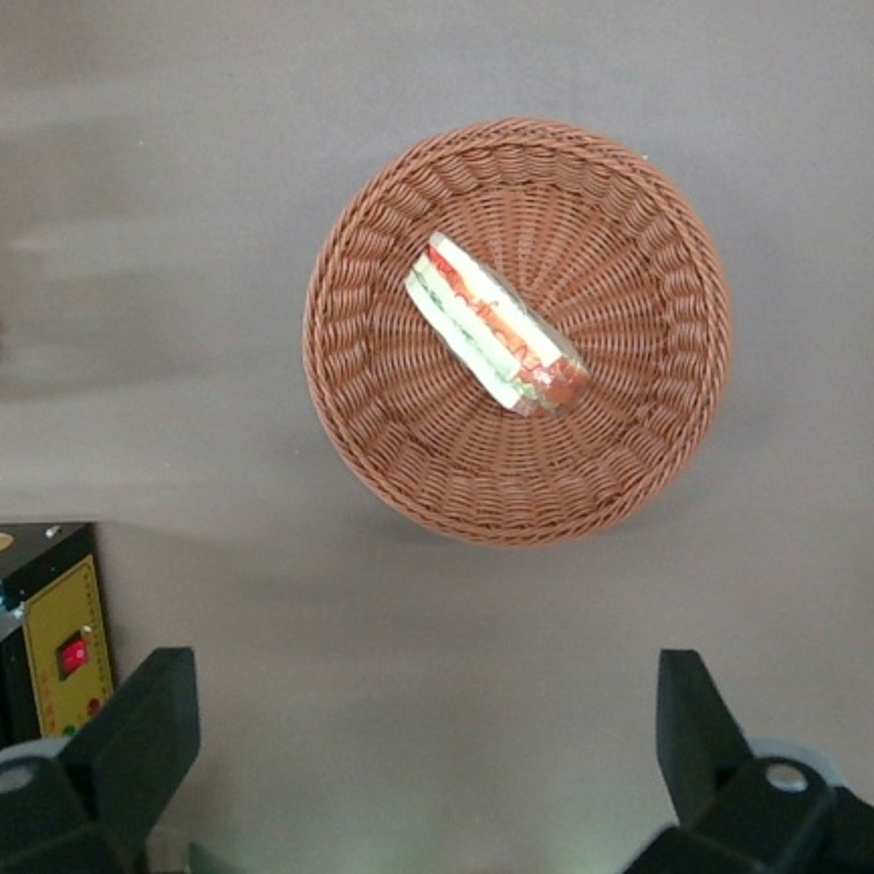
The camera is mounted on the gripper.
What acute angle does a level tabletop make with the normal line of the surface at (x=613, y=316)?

88°

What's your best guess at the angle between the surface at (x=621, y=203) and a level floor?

60°

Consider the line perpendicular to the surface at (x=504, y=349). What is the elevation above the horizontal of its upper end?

50°

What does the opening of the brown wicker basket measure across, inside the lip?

10.7 inches

